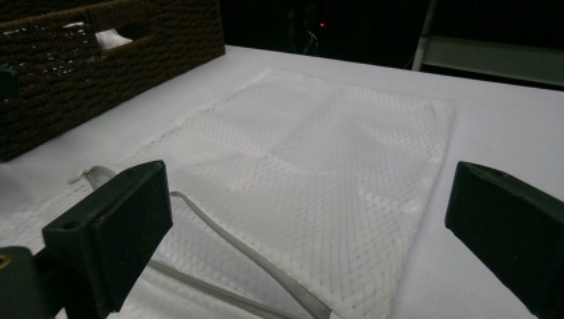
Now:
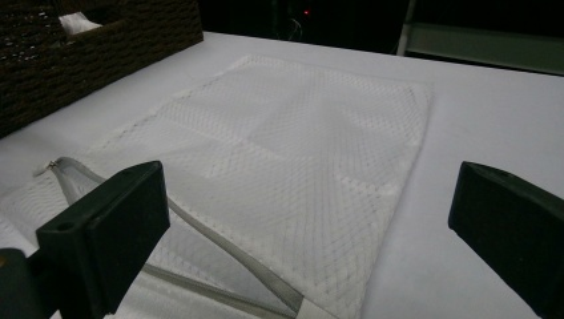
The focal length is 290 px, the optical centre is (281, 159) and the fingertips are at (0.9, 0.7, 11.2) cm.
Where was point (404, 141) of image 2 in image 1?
[426, 158]
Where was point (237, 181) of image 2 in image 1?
[262, 194]
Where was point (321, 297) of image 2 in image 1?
[348, 311]
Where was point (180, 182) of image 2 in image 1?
[208, 194]
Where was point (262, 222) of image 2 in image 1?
[289, 236]
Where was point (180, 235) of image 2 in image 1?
[209, 246]
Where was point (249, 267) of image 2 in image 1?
[278, 280]
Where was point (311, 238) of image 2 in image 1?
[337, 253]
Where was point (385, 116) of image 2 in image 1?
[406, 132]
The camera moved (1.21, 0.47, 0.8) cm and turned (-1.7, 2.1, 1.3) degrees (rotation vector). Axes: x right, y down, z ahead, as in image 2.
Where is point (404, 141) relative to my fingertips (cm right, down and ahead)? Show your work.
Match in image 1: (426, 158)
Lens distortion: small
Corrected for the turn = (426, 158) rotated by (1.7, -2.1, -1.3) degrees = (413, 146)
Parallax in x = 413 - 404 = 9 px, too small to triangulate
Estimated depth ≈ 26.9 cm
Right of the camera = (x - centre x) × depth / focal length = (404 - 281) × 26.9 / 290 = 11.4 cm
Down from the camera = (y - centre y) × depth / focal length = (141 - 159) × 26.9 / 290 = -1.7 cm
Offset = (right, down, depth) - fingertips = (11.4, -1.7, 26.9) - (0.9, 0.7, 11.2) = (10.5, -2.4, 15.7) cm
Between the fingers? no
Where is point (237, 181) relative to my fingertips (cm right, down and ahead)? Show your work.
Match in image 1: (262, 194)
Lens distortion: small
Corrected for the turn = (262, 194) rotated by (1.7, -2.1, -1.3) degrees = (252, 186)
Parallax in x = 252 - 237 = 15 px
Pixels from centre = 252 - 281 = -29 px
Depth = (focal length × move right - pixels from centre × move ahead) / parallax = (290 × 1.21 - (-29) × 0.8) / 15 = (350.9 - (-23.2)) / 15 = 374.1 / 15 = 24.9 cm
Right of the camera = (x - centre x) × depth / focal length = (237 - 281) × 24.9 / 290 = -3.8 cm
Down from the camera = (y - centre y) × depth / focal length = (181 - 159) × 24.9 / 290 = 1.9 cm
Offset = (right, down, depth) - fingertips = (-3.8, 1.9, 24.9) - (0.9, 0.7, 11.2) = (-4.7, 1.2, 13.7) cm
Between the fingers? no
